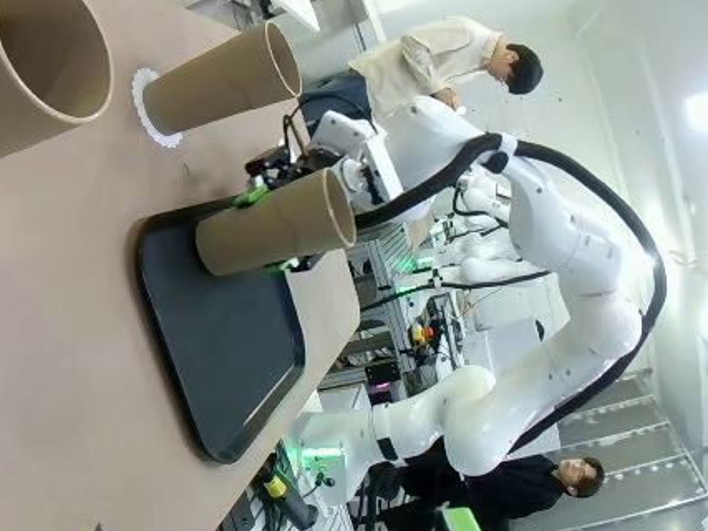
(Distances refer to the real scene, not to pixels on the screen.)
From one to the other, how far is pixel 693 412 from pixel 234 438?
172.99 inches

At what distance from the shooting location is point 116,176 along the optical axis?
21.59 inches

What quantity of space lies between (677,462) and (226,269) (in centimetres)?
434.3

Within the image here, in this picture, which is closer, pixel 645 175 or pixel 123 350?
pixel 123 350

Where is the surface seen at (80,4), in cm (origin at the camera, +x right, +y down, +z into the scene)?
(-13.1, -13.4, 26.0)

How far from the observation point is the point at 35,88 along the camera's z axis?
0.278 meters

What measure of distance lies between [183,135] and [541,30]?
14.628 ft

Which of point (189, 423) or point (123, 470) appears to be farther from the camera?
point (189, 423)

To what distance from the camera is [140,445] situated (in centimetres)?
46.9

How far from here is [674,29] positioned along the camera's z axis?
326.6cm

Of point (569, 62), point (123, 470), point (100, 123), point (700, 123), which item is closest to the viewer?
point (123, 470)

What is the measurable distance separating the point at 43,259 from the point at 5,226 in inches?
1.72

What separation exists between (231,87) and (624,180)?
455.2cm

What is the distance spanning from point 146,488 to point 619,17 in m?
4.513

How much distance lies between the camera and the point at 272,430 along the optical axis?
73.7 centimetres

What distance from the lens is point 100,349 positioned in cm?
45.2

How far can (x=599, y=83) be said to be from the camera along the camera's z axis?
447.0cm

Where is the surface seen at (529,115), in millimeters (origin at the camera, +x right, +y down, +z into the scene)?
(1392, -1184, 4524)

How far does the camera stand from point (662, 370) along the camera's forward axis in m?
4.450

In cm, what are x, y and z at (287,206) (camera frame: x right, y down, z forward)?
(-6.6, -6.0, 60.8)

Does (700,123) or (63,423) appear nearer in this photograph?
(63,423)

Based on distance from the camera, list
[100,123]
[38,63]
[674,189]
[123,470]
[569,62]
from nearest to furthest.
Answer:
[38,63], [123,470], [100,123], [674,189], [569,62]

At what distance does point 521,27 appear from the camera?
4.455 m
